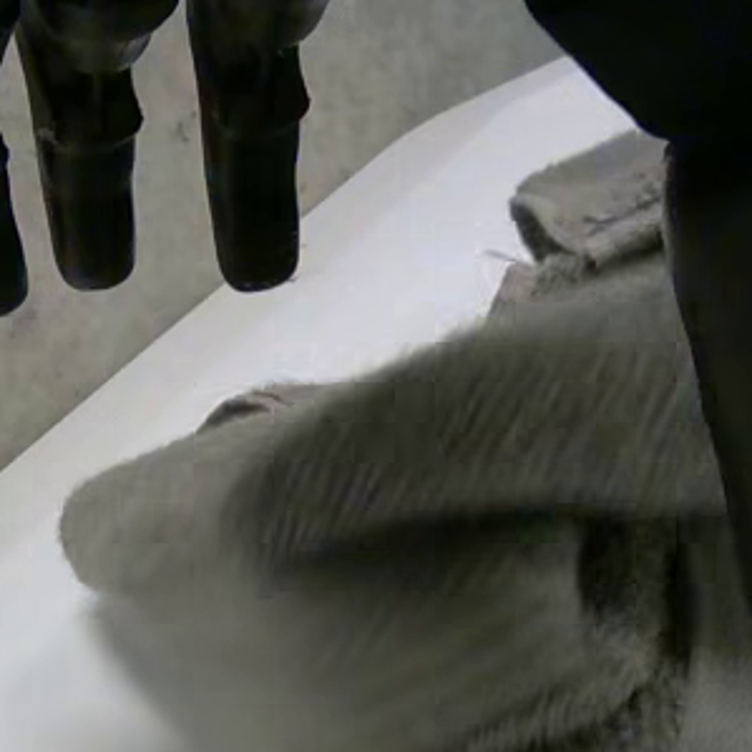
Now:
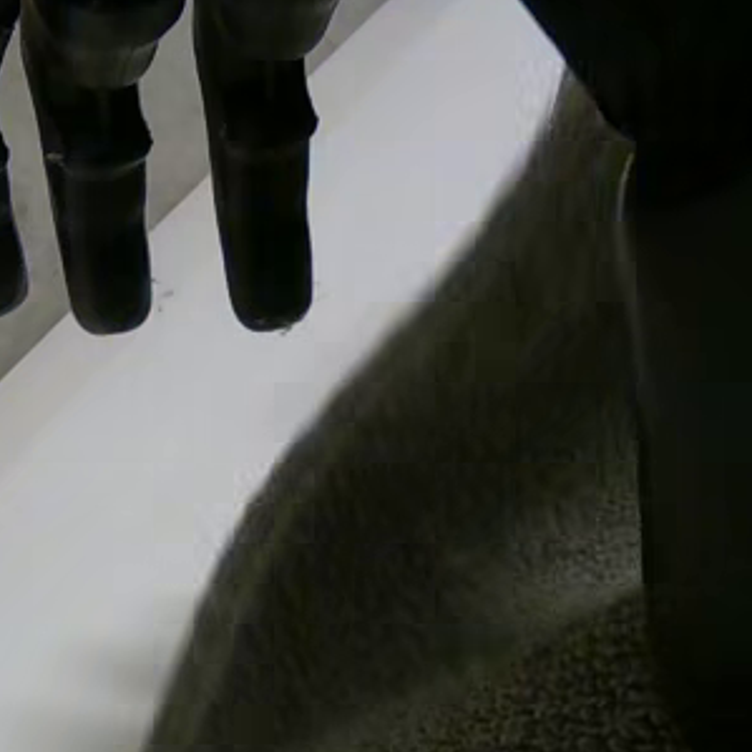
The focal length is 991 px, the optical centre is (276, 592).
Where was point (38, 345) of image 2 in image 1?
[36, 443]
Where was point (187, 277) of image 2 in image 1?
[183, 390]
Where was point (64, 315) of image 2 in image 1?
[64, 415]
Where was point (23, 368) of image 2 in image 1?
[19, 465]
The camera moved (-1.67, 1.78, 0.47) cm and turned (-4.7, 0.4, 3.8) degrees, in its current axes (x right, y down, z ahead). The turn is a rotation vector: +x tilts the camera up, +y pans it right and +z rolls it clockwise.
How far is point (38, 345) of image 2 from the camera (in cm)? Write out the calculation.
Same point in image 1: (36, 443)
Lens distortion: small
With the camera's turn undone = (36, 443) rotated by (4.7, -0.4, -3.8) degrees = (13, 375)
Shift in y = 375 - 345 = 30 px
Pixels from centre = 375 - 592 = -217 px
Depth = (focal length * move down - pixels from centre * move ahead) / shift = (991 * 1.78 - (-217) * 0.47) / 30 = (1763.98 - (-101.99)) / 30 = 1865.97 / 30 = 62.2 cm
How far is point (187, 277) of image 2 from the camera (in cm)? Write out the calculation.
Same point in image 1: (183, 390)
Lens distortion: small
With the camera's turn undone = (183, 390) rotated by (4.7, -0.4, -3.8) degrees = (158, 311)
Shift in y = 311 - 277 = 34 px
Pixels from centre = 311 - 592 = -281 px
Depth = (focal length * move down - pixels from centre * move ahead) / shift = (991 * 1.78 - (-281) * 0.47) / 34 = (1763.98 - (-132.07)) / 34 = 1896.05 / 34 = 55.8 cm
